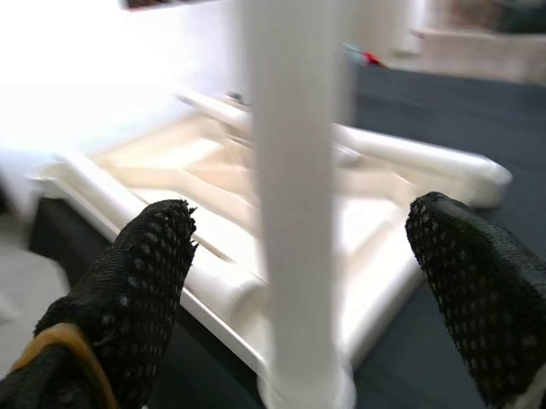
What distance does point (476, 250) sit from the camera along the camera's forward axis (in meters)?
0.070

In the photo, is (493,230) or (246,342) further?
(246,342)

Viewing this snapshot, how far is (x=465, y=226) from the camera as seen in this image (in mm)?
74

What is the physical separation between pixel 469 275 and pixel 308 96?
6.5cm

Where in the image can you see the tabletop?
[171,171]

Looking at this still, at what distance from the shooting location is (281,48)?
98mm

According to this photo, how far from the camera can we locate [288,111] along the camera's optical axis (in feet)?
0.355

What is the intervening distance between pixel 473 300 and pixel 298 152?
0.216 feet

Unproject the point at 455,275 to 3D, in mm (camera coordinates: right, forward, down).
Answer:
(40, 76, 16)

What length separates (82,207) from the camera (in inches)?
17.07

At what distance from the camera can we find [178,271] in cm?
8.5

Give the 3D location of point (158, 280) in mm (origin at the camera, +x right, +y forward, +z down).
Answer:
(-24, 73, 17)

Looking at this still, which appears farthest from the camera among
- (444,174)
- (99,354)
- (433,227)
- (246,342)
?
(444,174)

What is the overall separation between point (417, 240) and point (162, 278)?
6.5 centimetres

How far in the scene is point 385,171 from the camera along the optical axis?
0.421 meters

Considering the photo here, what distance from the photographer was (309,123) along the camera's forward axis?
11.0cm

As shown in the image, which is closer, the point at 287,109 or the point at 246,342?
the point at 287,109
